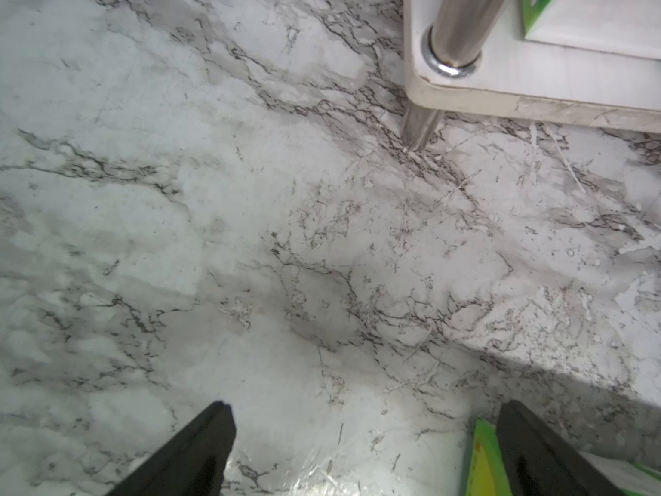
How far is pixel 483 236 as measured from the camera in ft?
0.599

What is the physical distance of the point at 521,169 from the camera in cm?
19.2

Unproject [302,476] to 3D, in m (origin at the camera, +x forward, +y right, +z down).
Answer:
(0.156, -0.014, 0.114)

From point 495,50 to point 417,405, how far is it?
0.182 meters

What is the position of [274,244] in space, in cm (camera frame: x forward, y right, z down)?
(18.0, -3.3, -0.1)

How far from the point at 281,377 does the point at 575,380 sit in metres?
0.180

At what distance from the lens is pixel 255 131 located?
0.637ft

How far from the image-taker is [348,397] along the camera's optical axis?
0.163m

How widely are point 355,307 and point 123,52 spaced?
21.5cm

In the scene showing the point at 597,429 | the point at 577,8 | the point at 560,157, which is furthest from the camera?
the point at 560,157

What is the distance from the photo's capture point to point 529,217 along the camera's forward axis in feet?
0.609

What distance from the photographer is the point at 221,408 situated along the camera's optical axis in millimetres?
92

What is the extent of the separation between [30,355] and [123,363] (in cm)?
4.5

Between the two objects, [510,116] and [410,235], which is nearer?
[510,116]

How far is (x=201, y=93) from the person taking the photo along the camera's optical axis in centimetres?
19.9

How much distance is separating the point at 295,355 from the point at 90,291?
0.117 metres

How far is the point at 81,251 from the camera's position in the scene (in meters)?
0.178

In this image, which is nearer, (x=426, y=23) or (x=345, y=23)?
(x=426, y=23)

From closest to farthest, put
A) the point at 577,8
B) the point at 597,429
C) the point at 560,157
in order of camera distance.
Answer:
the point at 577,8, the point at 597,429, the point at 560,157

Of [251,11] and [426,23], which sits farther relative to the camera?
[251,11]

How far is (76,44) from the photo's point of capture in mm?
203

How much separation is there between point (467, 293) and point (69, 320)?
0.226m

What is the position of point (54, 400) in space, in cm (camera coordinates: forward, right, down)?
(16.3, -14.0, 7.3)
